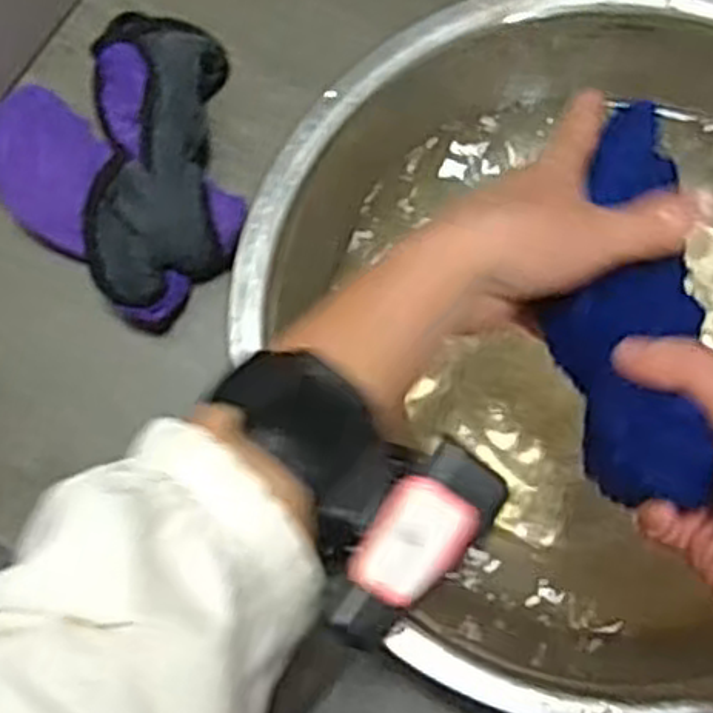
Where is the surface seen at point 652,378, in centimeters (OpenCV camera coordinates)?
(9.7, 0.7, 33.7)

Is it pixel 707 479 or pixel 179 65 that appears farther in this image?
pixel 179 65

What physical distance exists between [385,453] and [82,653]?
0.113 m

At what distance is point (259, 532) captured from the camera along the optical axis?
28.7cm

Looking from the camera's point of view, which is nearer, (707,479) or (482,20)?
(707,479)

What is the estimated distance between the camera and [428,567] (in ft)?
1.020

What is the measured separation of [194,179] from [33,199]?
0.086 meters

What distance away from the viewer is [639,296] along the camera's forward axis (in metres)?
0.376

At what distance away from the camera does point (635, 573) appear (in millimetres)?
473

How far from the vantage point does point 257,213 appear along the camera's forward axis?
0.474m

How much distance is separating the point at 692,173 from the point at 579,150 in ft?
0.590

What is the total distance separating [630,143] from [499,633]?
0.230 metres

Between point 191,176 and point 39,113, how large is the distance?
3.43 inches

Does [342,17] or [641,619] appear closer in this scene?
[641,619]

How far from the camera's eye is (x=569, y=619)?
475 millimetres

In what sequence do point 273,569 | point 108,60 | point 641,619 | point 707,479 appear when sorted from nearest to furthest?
point 273,569, point 707,479, point 641,619, point 108,60

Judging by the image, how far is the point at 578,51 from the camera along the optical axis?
20.97 inches

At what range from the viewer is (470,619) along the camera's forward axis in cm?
48.2

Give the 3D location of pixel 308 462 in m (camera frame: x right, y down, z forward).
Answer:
(-0.014, 0.031, 0.304)

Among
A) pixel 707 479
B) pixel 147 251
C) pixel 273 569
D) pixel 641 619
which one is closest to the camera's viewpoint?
pixel 273 569

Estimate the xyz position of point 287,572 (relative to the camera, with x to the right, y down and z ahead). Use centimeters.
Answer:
(-2.0, 6.3, 30.0)

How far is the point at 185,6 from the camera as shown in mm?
599

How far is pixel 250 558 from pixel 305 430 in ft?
0.135
